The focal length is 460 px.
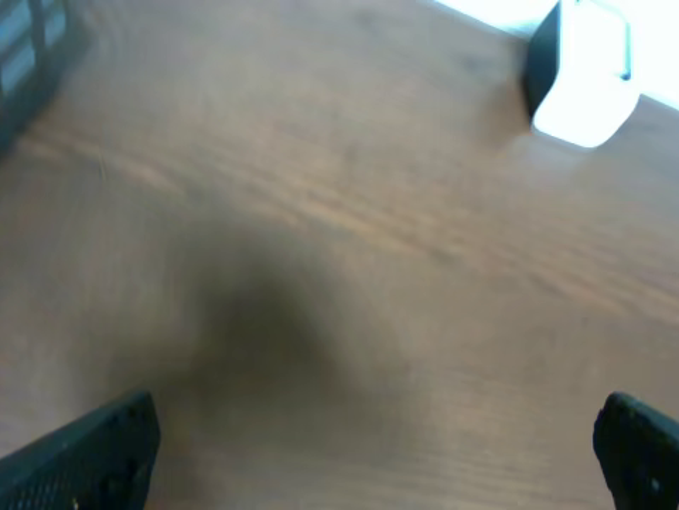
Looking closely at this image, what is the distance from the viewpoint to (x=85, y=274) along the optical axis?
0.24 metres

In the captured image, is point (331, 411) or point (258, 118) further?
point (258, 118)

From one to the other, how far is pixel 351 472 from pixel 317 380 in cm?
4.8

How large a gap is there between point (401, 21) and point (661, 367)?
38.6 centimetres

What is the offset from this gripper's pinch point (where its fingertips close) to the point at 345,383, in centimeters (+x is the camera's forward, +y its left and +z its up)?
(15.4, 0.3, -3.5)

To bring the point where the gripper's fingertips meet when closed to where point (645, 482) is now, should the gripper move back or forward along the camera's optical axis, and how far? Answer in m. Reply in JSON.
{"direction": "back", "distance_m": 0.020}

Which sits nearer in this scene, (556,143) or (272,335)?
(272,335)

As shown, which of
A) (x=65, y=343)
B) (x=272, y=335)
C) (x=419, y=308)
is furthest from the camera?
(x=419, y=308)

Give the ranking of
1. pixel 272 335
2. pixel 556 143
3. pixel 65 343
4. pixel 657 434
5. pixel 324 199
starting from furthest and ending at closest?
1. pixel 556 143
2. pixel 324 199
3. pixel 272 335
4. pixel 65 343
5. pixel 657 434

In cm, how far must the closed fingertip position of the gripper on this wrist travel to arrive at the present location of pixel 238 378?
15.3

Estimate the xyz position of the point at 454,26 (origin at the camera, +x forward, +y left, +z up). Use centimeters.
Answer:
(48.3, -12.4, 24.5)

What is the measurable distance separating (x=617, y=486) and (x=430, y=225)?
0.25 meters

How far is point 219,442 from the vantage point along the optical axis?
21.7 cm

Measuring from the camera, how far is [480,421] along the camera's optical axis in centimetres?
26.0

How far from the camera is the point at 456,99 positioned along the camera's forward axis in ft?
1.36

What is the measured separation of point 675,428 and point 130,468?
0.10m

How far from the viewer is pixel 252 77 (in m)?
0.35

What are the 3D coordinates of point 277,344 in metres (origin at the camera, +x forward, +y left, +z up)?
(0.249, 0.032, -0.048)

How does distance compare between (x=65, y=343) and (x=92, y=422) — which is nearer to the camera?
(x=92, y=422)

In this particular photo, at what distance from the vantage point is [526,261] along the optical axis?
33.7cm

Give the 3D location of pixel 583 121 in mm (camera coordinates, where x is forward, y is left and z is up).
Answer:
(417, -231, 127)

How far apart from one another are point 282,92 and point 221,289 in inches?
6.65

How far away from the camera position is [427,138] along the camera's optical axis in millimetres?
374

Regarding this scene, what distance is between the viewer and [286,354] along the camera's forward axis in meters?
0.25

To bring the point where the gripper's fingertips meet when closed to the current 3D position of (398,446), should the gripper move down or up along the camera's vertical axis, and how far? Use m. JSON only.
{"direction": "down", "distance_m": 0.067}

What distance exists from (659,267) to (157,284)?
1.327 feet

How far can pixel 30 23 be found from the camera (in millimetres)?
219
